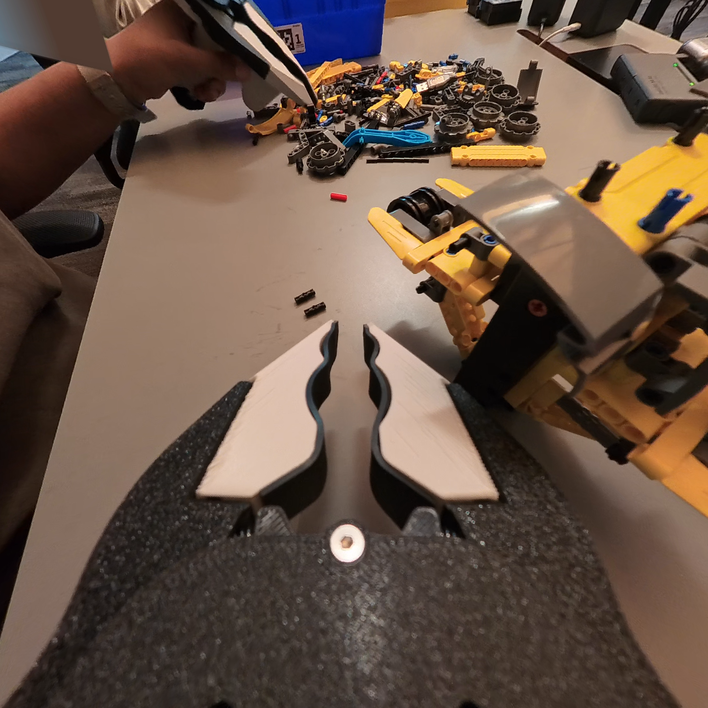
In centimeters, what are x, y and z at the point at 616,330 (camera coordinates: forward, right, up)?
(6.0, 5.3, 0.5)

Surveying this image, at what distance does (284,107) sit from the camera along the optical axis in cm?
36.8

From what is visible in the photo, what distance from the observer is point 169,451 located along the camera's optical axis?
0.07 metres

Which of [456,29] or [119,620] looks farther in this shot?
[456,29]

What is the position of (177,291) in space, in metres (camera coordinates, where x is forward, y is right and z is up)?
(0.237, -0.141, 0.050)

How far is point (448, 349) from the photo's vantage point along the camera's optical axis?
7.81 inches

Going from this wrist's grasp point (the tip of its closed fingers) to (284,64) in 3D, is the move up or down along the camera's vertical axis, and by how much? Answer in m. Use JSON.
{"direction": "up", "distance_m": 0.307}

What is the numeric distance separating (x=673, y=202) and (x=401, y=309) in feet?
0.51

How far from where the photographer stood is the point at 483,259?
124 mm

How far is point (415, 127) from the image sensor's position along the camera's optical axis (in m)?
0.34

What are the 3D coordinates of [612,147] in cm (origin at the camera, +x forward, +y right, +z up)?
(30.5, 26.5, 21.2)

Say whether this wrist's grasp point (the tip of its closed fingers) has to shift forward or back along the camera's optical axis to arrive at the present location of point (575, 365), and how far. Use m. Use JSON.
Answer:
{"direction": "back", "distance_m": 0.088}

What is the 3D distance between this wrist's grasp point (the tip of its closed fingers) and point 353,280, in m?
0.09

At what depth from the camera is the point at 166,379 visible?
0.20 meters

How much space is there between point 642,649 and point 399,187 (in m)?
0.34

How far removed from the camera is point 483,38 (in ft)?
1.55

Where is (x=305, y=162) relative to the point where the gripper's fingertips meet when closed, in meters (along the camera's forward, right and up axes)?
(0.169, -0.052, 0.192)

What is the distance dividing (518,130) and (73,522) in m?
0.48

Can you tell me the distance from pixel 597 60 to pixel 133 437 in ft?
2.28

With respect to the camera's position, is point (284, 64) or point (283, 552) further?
point (284, 64)

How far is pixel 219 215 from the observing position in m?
0.28

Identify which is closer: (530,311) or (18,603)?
(530,311)

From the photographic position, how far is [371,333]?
12.5 cm

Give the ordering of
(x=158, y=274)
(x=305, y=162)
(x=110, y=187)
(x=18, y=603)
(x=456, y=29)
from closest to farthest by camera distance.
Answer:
1. (x=18, y=603)
2. (x=158, y=274)
3. (x=305, y=162)
4. (x=456, y=29)
5. (x=110, y=187)

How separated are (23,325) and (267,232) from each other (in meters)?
0.19

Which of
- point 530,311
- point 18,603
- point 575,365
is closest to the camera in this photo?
point 575,365

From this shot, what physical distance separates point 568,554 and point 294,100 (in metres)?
0.45
